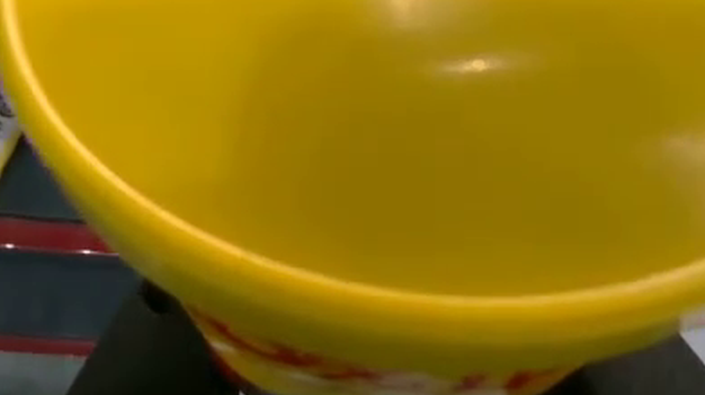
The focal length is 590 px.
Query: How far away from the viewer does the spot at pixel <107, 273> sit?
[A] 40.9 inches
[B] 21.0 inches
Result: A
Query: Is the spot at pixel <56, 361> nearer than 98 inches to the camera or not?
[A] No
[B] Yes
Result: B
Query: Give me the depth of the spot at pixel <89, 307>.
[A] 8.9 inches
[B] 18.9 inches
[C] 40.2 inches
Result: C
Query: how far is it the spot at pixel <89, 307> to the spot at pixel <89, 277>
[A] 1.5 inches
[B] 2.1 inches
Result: B
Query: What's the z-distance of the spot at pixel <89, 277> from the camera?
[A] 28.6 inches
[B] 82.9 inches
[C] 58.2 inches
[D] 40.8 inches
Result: D
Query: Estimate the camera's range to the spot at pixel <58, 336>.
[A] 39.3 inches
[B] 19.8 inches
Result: A
